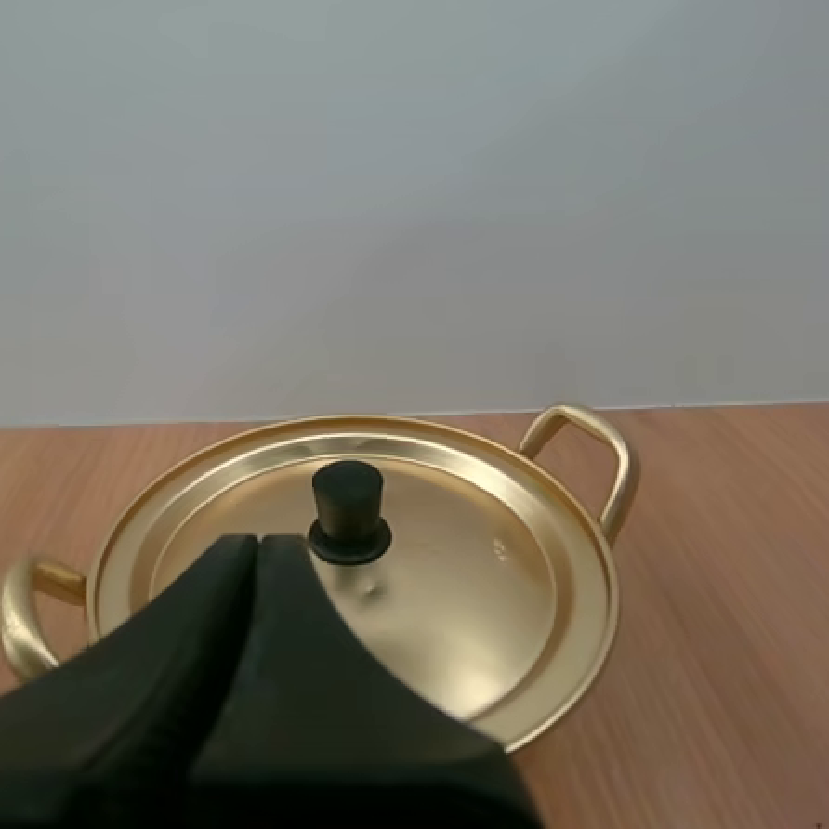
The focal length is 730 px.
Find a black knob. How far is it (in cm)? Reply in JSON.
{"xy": [350, 532], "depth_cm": 23.1}
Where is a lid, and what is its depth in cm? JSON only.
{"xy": [486, 605], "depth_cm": 21.9}
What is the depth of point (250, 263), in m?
0.402
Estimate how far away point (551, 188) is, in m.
0.384
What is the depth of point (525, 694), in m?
0.189
